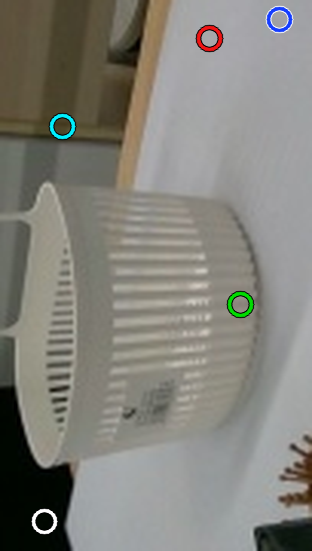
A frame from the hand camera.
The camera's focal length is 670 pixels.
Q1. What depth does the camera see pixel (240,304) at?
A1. 0.342 m

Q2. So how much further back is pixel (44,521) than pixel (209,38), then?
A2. 0.908 m

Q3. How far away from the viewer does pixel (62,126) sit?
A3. 1.592 m

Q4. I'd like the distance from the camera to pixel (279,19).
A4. 0.326 m

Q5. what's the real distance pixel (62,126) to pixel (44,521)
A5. 0.866 m

